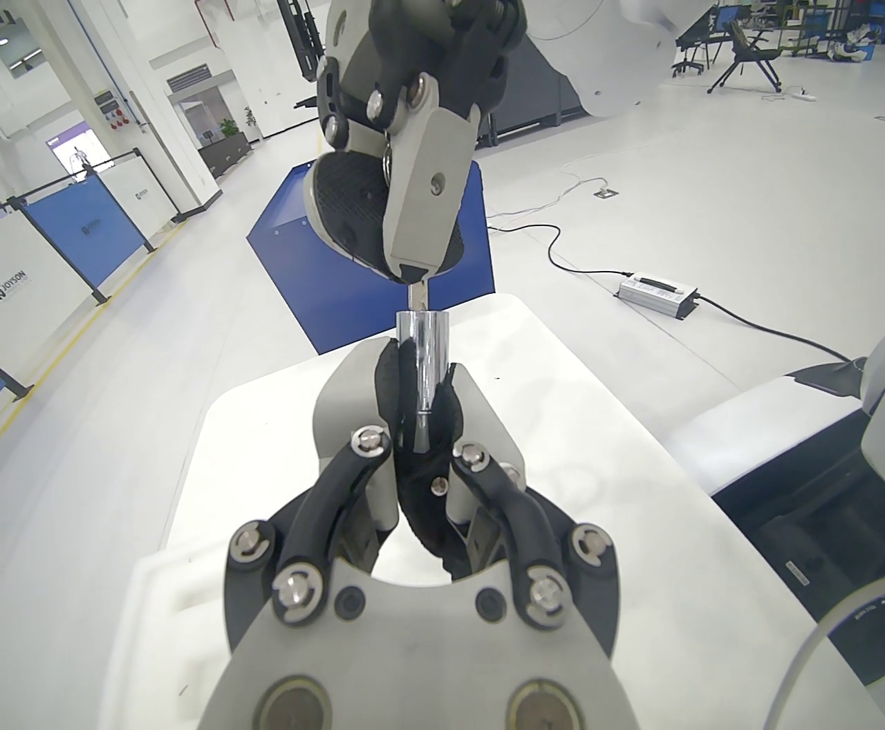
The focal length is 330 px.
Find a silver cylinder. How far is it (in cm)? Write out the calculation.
Location: (425, 328)
Edge pixels: (423, 310), (423, 452)
Apparent size = 452 − 310 = 142 px
Actual size ≈ 4.8 cm
Depth = focal length × actual size ÷ apparent size = 330 × 4.8 ÷ 142 = 11.2 cm
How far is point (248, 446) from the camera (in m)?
0.500
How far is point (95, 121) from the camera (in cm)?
382.1
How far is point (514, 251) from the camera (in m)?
1.995
